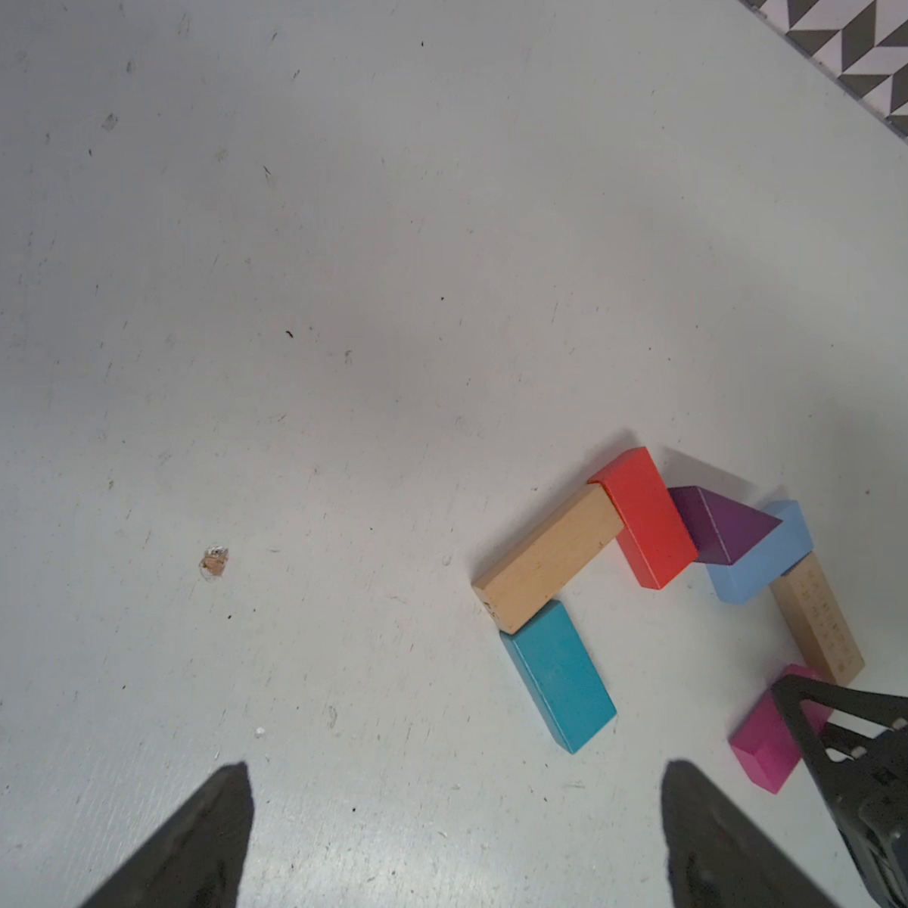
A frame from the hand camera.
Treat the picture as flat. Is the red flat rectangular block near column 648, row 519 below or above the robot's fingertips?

In the picture, the red flat rectangular block near column 648, row 519 is above the robot's fingertips.

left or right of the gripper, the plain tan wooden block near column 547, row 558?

I'm going with right.

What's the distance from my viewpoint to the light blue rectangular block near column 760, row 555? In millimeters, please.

I'd estimate 271 mm.

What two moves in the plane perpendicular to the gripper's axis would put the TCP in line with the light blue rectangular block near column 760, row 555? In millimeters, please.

The alignment correction needed for the light blue rectangular block near column 760, row 555 in the gripper frame is 183 mm to the right and 69 mm down.

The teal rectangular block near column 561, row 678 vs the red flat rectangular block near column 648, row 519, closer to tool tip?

The answer is the teal rectangular block.

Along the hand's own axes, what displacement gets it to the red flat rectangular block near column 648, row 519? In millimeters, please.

The TCP reaches the red flat rectangular block near column 648, row 519 after a tool-frame translation of 114 mm to the right, 43 mm down and 151 mm forward.

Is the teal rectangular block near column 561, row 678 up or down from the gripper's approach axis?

In the gripper's own frame, pointing straight at the teal rectangular block near column 561, row 678 requires the gripper to move down.

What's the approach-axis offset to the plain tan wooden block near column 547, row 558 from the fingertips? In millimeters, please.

The plain tan wooden block near column 547, row 558 is 129 mm ahead.

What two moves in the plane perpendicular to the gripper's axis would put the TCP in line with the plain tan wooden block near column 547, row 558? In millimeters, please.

To center the plain tan wooden block near column 547, row 558 on the tool axis, the gripper moves 60 mm to the right and 49 mm down.

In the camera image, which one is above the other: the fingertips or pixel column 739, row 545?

Pixel column 739, row 545 appears above the fingertips in the camera image.

